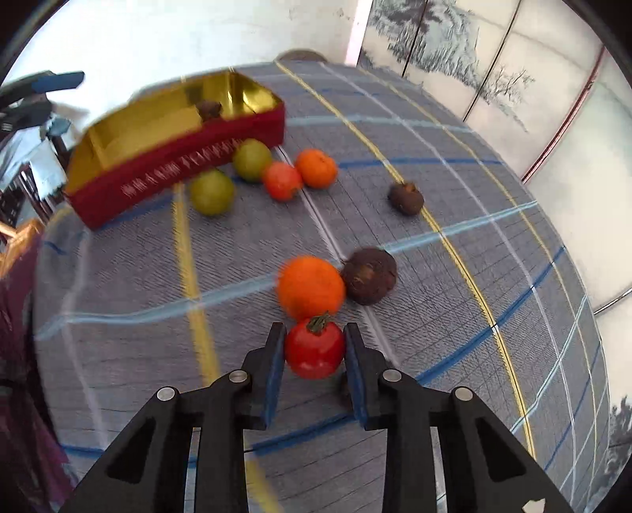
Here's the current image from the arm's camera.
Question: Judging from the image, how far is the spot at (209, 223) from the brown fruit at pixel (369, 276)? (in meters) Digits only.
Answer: 0.128

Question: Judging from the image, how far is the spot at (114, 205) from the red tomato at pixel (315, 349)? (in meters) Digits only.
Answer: 0.210

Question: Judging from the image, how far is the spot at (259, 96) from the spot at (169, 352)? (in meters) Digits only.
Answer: 0.280

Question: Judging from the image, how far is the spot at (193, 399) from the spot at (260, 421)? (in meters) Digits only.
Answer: 0.026

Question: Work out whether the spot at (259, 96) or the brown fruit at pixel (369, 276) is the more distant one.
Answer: spot at (259, 96)

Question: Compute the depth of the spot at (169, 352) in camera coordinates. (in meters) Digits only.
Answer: 0.129

